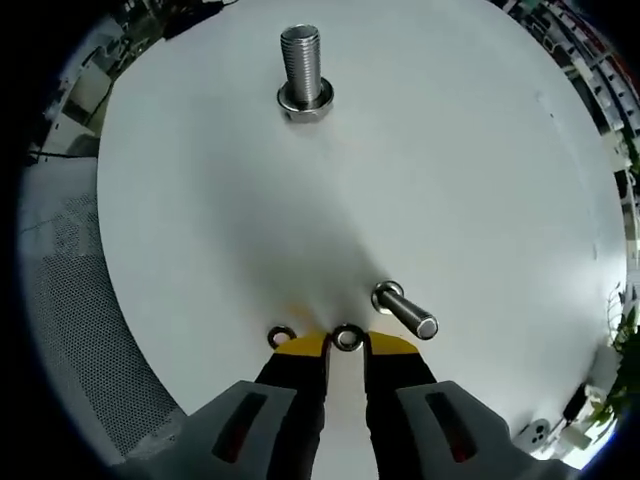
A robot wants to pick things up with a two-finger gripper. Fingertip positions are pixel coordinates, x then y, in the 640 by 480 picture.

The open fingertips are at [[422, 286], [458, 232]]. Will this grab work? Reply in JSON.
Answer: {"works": false, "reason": "misses"}

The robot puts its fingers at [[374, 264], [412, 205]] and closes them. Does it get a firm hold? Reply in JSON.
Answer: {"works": false, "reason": "misses"}

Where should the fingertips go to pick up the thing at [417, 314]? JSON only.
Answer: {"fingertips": [[346, 288], [441, 322]]}

